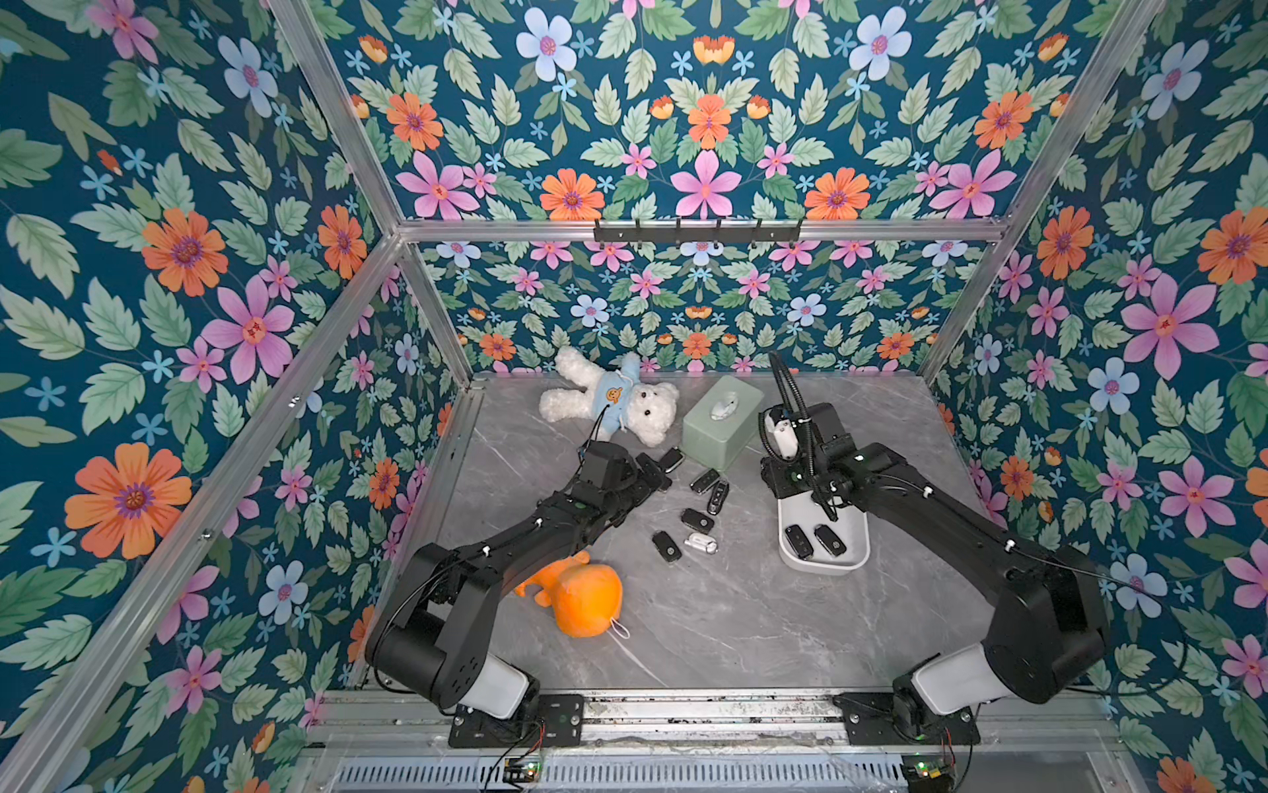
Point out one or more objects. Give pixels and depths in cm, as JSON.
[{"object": "black key", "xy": [827, 536], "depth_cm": 93.7}, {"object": "black VW key front", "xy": [669, 552], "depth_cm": 91.9}, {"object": "black key near box", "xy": [801, 545], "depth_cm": 92.1}, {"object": "black chrome button key", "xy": [704, 480], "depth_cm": 100.7}, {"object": "black slim Porsche key", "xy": [719, 491], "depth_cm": 99.6}, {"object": "black hook rail", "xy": [720, 234], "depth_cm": 93.3}]
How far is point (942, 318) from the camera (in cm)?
113.6
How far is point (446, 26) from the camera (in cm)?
71.3
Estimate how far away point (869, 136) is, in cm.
82.8
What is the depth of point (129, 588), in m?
0.495
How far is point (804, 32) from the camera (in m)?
0.714
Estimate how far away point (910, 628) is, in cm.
84.6
